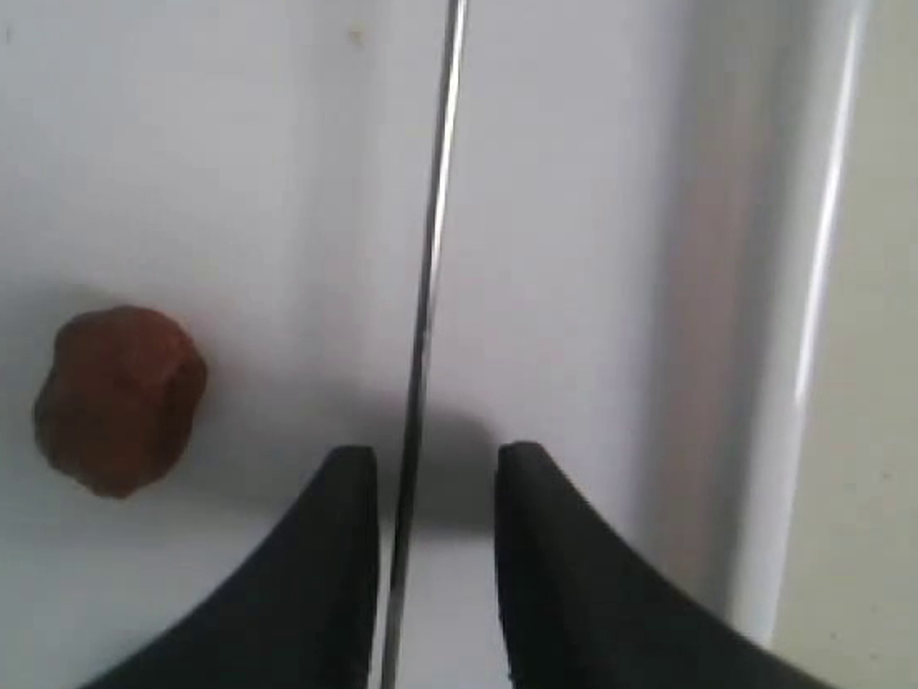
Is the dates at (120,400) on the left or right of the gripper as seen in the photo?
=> Left.
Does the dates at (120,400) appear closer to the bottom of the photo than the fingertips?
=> No.
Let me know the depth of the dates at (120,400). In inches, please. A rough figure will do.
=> 4 inches.
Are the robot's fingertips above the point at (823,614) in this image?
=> Yes.
